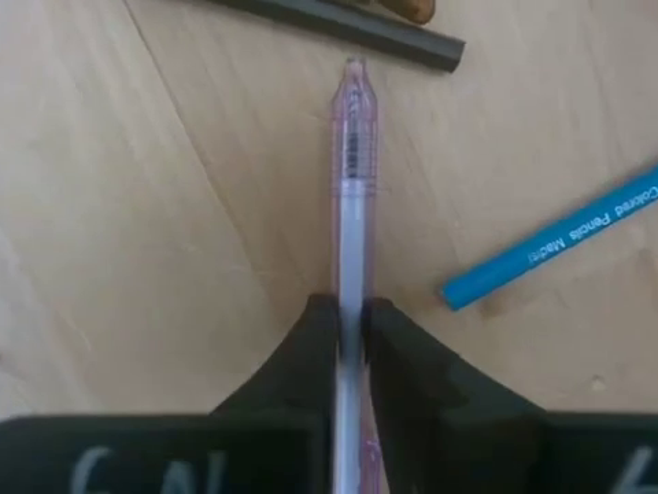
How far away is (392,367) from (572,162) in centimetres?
7.0

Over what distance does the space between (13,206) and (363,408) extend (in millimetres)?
93

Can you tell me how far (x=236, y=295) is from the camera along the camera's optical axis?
106 millimetres

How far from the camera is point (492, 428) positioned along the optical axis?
4.9cm

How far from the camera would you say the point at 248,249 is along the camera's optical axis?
10.5 cm

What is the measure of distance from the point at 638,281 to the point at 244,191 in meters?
0.103

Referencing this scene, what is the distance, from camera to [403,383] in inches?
3.05

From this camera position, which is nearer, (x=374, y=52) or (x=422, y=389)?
(x=422, y=389)

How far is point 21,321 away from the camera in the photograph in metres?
0.102

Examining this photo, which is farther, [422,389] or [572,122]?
[572,122]

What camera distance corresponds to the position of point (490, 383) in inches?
2.54

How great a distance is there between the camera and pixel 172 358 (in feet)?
0.352

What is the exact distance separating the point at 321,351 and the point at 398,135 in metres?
0.057

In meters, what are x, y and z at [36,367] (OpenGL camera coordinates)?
(-0.070, -0.029, -0.104)

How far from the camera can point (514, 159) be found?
0.357ft

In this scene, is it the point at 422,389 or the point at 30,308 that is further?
the point at 30,308

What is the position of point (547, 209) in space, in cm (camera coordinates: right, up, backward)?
(5.4, 0.9, -11.1)

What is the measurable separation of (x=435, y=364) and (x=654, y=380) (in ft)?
0.294

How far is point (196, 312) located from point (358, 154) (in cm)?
5.3

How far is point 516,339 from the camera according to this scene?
0.116 metres

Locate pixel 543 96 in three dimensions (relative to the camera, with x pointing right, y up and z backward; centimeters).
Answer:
(5.1, 3.6, -10.7)
